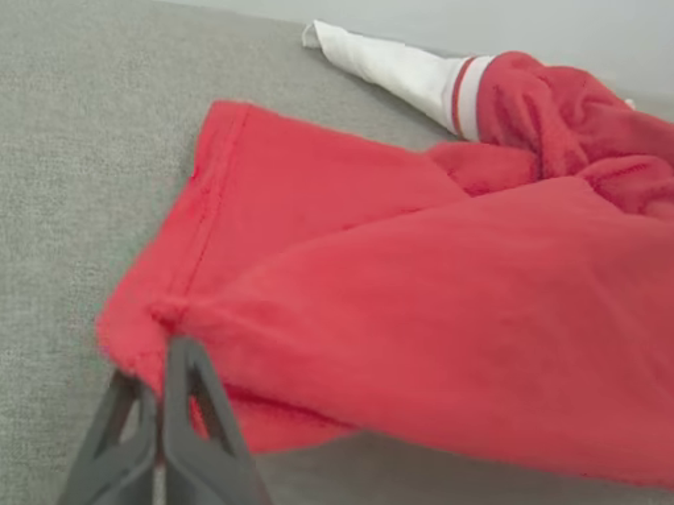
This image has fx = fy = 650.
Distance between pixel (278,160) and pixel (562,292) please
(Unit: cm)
12
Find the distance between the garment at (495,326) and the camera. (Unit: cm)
19
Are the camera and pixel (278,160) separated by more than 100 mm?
Yep.
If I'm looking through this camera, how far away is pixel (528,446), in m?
0.18
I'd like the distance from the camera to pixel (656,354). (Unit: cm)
24
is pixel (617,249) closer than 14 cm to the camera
Nope.
